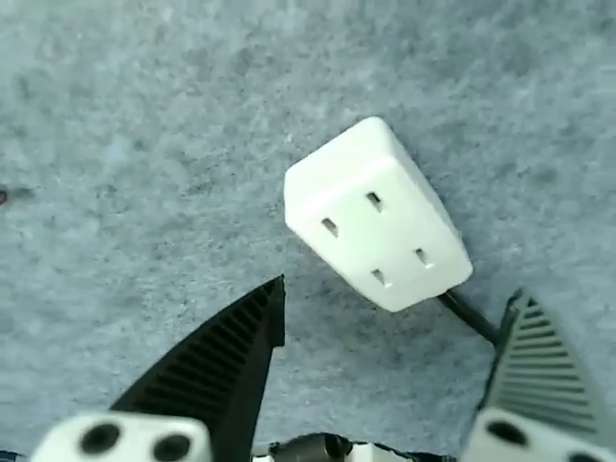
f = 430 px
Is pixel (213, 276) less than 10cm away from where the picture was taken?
no
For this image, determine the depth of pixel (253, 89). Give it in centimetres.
10
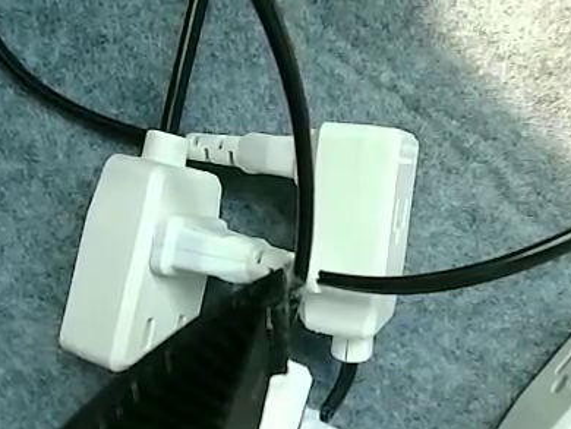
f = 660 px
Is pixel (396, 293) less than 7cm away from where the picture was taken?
no
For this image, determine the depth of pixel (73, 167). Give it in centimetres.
18
